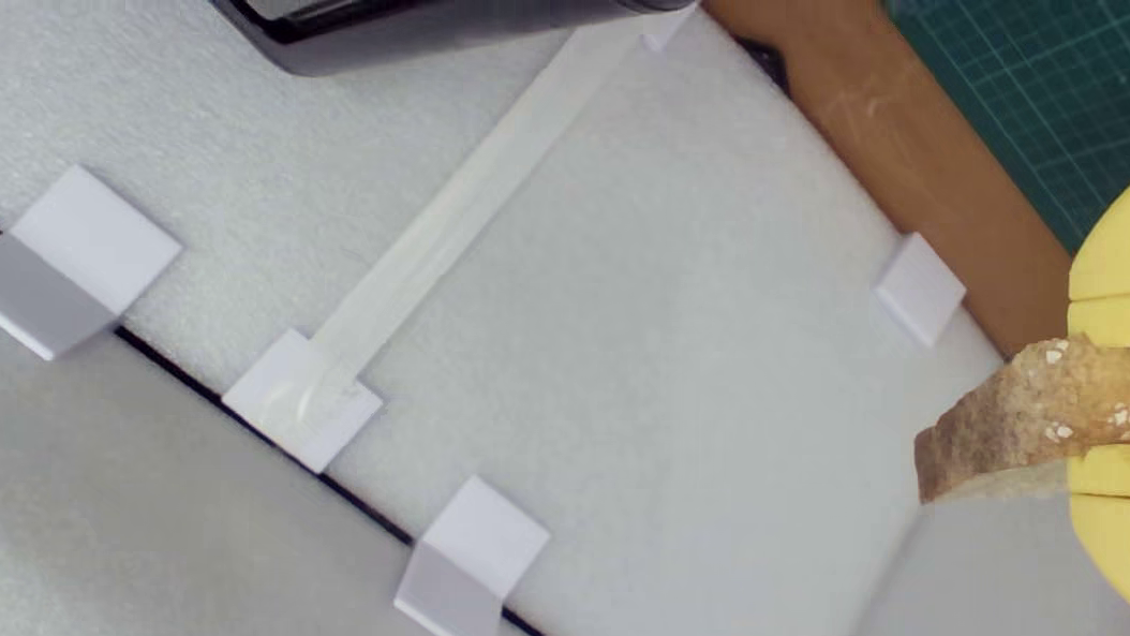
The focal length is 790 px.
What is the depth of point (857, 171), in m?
0.691
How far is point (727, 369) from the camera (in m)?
0.637
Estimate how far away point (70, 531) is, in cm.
37.5
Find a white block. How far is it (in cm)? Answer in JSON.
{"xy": [920, 291], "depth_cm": 71.1}
